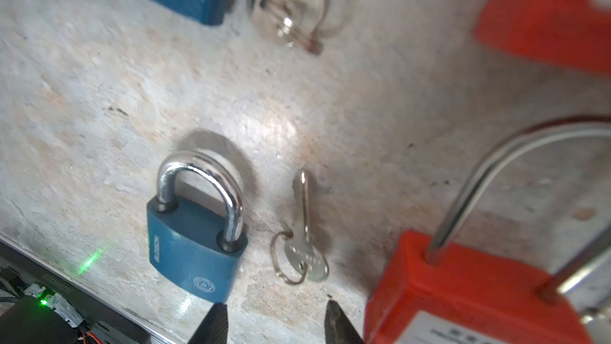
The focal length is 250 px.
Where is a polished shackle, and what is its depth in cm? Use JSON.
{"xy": [198, 162], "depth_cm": 9.0}
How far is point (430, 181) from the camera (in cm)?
6.8
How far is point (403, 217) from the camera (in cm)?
7.7
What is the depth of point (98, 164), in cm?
12.3
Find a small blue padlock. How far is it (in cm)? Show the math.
Location: (198, 241)
Opposite edges: (147, 205), (247, 240)
Span in pixels = √((247 - 147)² + (240 - 205)²) = 106 px
Actual span ≈ 4.3 cm
Distance from the camera = focal length × actual span / span in pixels = 250 × 4.3 / 106 = 10.1 cm
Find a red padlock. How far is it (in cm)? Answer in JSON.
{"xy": [474, 315], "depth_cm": 6.0}
